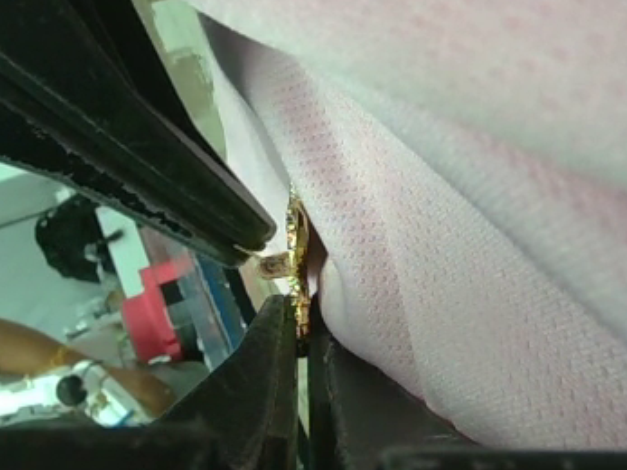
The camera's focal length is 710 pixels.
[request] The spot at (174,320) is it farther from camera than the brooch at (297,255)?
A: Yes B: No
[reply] A
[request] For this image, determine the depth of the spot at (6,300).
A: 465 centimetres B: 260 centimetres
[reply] B
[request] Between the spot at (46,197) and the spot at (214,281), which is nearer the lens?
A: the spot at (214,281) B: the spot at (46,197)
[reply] A
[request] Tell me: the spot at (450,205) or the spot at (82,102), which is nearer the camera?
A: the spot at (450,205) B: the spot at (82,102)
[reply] A
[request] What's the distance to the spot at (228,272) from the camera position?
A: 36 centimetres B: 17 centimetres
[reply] A
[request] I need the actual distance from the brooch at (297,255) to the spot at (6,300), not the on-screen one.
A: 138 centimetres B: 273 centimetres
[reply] B
